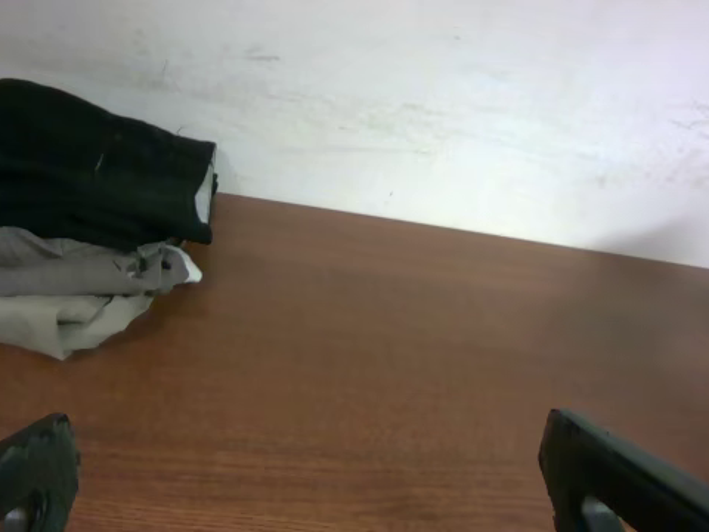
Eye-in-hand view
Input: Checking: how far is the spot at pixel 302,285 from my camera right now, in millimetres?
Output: Around 458 mm.
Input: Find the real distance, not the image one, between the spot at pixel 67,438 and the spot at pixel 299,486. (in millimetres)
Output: Around 210 mm.
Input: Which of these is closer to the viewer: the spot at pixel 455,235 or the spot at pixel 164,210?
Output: The spot at pixel 164,210.
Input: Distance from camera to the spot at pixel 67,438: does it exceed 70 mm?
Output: Yes.
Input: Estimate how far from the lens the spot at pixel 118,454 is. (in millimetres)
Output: Around 261 mm.
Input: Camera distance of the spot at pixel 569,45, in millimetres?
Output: Around 557 mm.
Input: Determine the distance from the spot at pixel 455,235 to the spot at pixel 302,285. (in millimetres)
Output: Around 264 mm.
